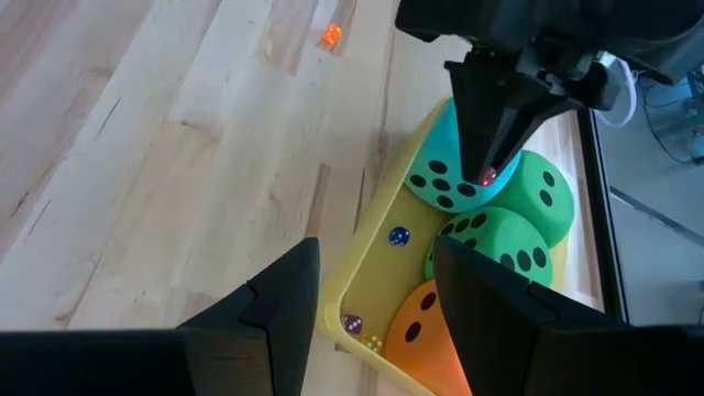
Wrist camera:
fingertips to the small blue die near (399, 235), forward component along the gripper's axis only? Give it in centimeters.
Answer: 20.8 centimeters
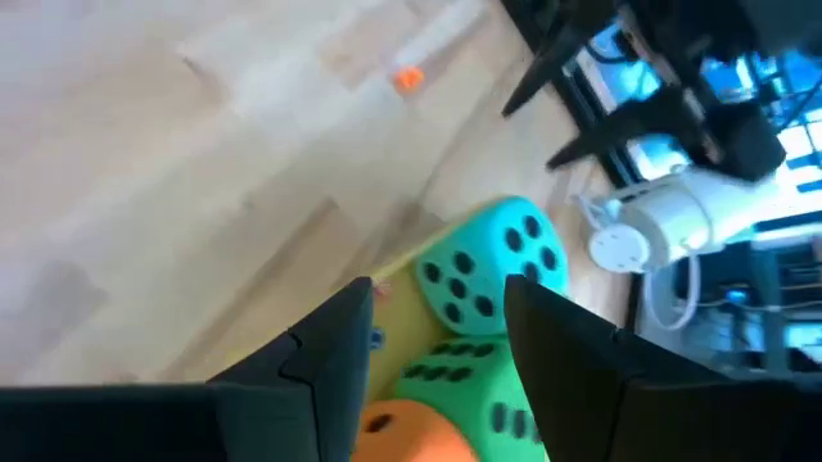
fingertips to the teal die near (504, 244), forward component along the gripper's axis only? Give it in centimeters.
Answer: 15.9 centimeters
